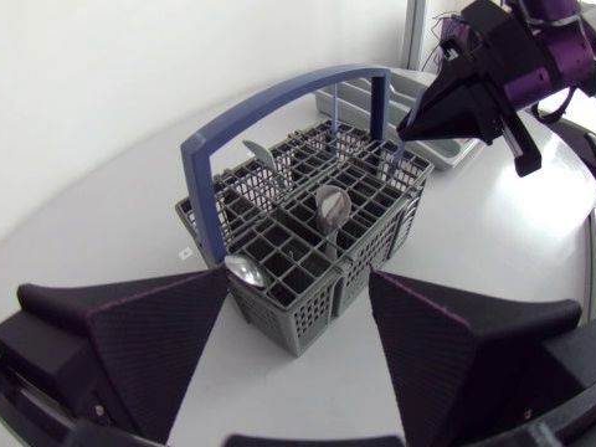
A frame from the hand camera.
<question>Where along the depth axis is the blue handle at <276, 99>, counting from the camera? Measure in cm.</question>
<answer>16.1 cm</answer>
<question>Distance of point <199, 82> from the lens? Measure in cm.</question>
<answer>61.0 cm</answer>
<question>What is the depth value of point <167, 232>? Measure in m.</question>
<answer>0.377 m</answer>
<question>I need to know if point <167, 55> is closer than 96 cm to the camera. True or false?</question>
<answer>true</answer>
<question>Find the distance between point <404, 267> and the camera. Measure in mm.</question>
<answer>321 mm</answer>
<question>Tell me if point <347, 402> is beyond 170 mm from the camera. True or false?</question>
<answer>true</answer>
